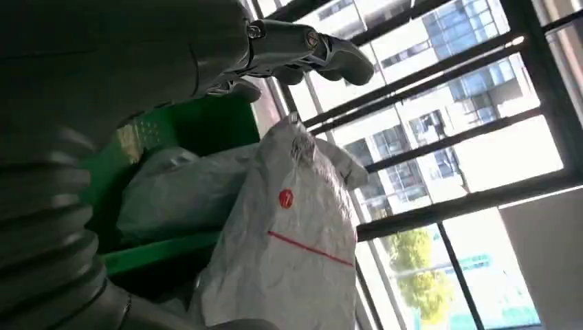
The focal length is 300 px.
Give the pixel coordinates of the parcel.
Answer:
[289,254]

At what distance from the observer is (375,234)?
52.63 inches
